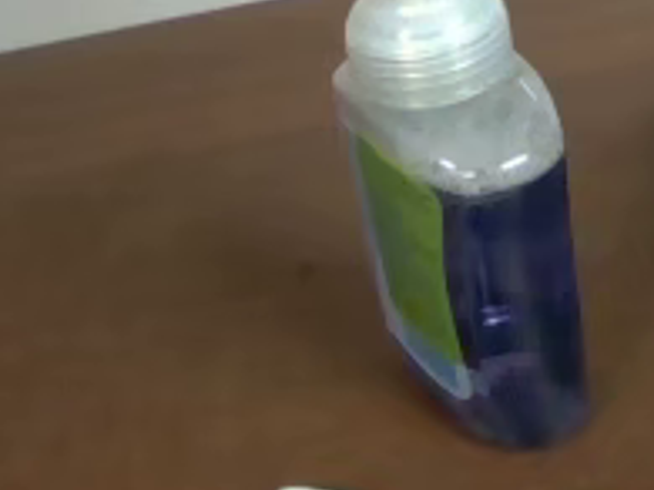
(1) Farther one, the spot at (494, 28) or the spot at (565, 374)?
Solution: The spot at (565, 374).
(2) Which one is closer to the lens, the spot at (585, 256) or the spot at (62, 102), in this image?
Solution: The spot at (585, 256).
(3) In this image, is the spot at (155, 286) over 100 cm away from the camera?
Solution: No.
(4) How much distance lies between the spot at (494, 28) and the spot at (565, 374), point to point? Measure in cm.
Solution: 10.6 cm.
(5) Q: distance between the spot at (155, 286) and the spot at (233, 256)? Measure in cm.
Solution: 3.1 cm.
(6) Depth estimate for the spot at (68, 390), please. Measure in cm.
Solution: 39.0 cm.
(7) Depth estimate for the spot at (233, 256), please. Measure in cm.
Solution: 43.3 cm.
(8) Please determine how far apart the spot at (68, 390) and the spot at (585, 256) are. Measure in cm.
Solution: 18.6 cm.
